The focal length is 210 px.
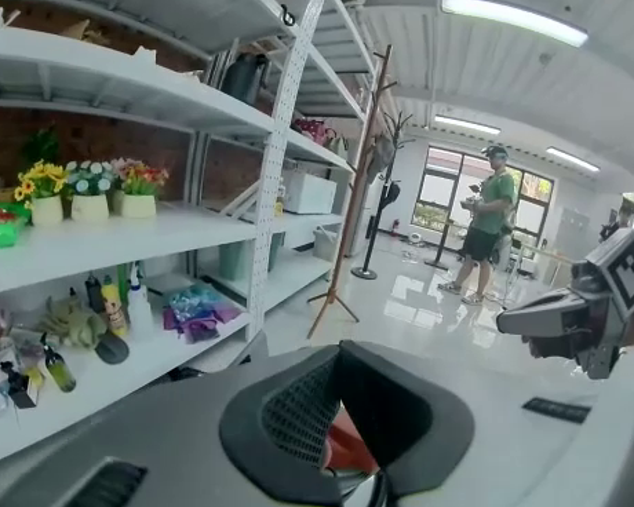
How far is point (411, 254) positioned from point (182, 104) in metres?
3.830

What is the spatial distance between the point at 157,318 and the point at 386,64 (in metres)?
1.689

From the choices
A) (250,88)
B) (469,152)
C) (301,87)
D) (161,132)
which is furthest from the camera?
(469,152)

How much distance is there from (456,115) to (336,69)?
3.254 m

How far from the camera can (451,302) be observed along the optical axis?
1.879 meters

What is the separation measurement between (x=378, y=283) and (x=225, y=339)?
1533 mm

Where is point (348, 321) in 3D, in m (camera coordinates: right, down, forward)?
(0.204, 0.461, 1.356)

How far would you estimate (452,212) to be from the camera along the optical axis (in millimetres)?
4350

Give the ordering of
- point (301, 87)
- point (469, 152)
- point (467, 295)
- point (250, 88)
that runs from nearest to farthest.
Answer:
point (250, 88)
point (301, 87)
point (467, 295)
point (469, 152)

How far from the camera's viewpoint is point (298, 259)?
1775 mm

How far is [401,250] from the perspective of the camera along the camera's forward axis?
380.1cm

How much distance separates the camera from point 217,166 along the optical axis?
48.89 inches

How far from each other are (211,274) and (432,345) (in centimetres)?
148.5

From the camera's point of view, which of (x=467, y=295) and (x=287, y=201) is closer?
(x=287, y=201)

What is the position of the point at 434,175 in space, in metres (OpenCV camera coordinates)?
(2.785, -1.856, 4.309)

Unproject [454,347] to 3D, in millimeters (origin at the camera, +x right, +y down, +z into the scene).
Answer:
(925, 661, 1191)

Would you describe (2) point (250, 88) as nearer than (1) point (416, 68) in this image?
Yes

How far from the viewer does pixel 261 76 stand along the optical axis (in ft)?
1.929

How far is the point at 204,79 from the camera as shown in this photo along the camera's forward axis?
0.865 metres

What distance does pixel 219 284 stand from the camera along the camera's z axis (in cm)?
119.6

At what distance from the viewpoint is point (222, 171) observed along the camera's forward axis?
1297mm

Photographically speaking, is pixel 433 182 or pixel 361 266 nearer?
pixel 361 266

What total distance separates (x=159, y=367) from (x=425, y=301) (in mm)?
2013
